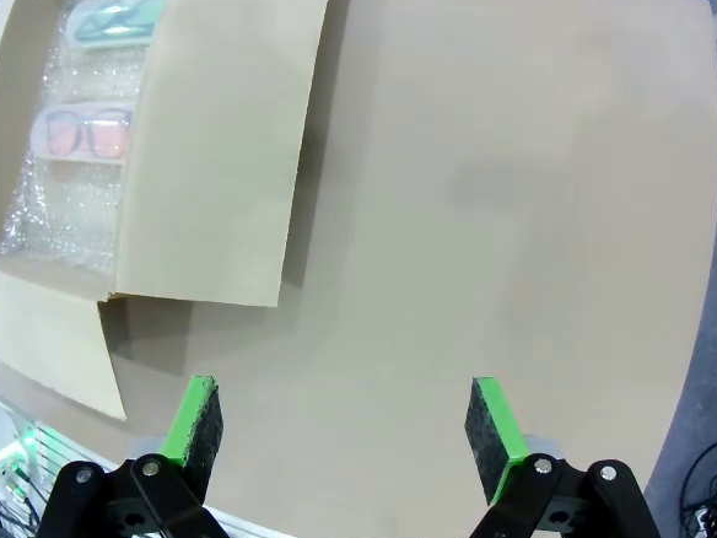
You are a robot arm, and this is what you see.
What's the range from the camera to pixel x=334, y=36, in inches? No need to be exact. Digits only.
15
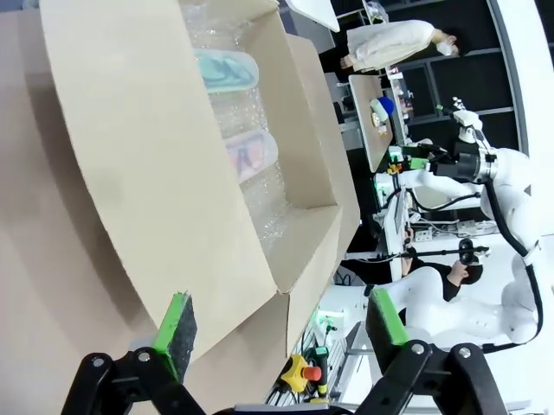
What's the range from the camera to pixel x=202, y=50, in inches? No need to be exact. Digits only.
15
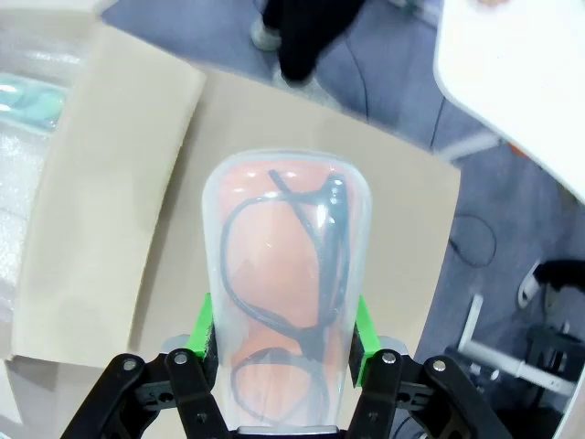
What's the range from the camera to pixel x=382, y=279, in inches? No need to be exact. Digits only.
15
